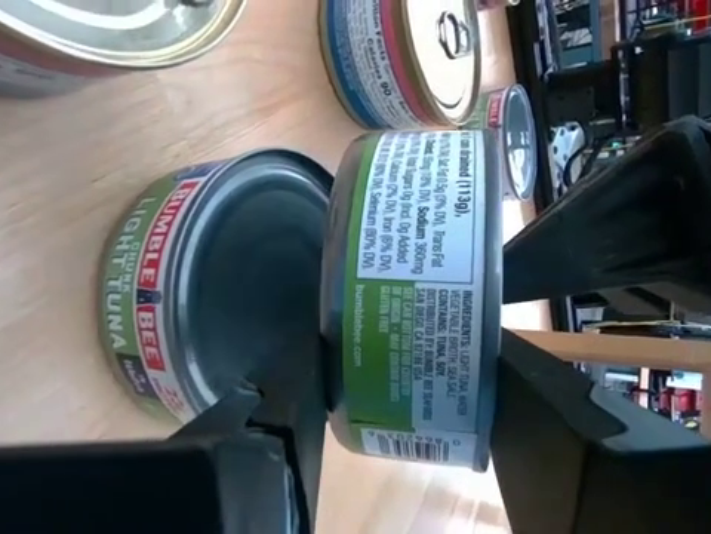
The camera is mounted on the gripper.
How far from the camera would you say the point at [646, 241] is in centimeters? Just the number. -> 15.5
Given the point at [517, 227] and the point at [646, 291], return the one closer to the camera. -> point at [646, 291]
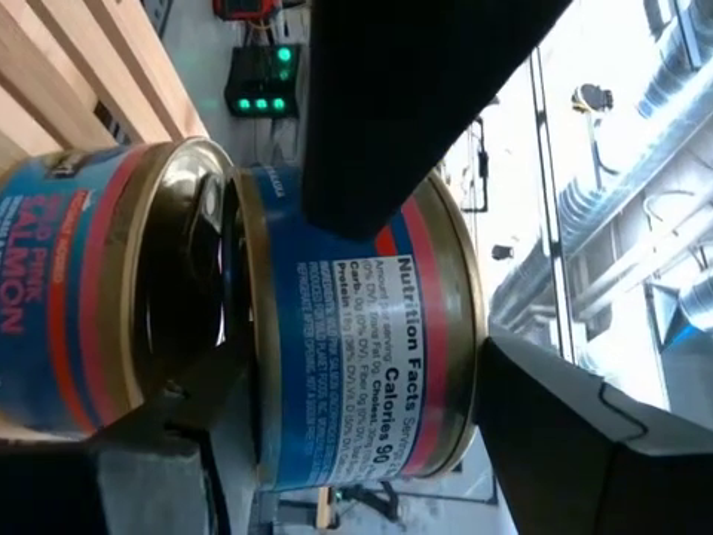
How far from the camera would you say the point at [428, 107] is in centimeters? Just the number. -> 6.4
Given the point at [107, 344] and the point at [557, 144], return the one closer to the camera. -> point at [107, 344]
